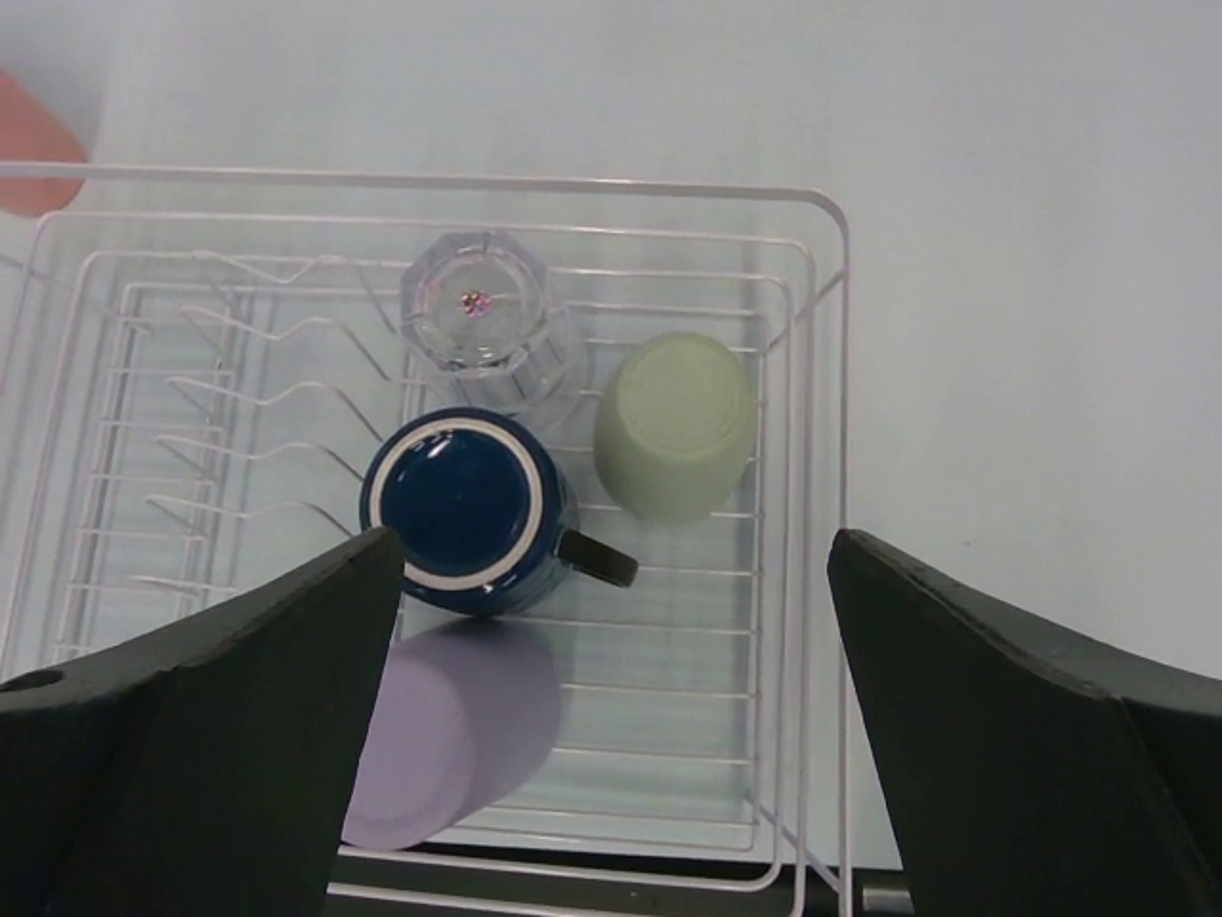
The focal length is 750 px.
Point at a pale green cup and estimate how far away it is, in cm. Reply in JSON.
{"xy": [674, 425], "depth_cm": 28.4}
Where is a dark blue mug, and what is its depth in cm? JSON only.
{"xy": [464, 509], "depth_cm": 30.2}
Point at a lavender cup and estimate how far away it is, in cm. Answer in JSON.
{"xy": [449, 736], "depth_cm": 23.9}
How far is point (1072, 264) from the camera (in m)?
0.42
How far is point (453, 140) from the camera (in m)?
0.45
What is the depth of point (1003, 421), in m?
0.40
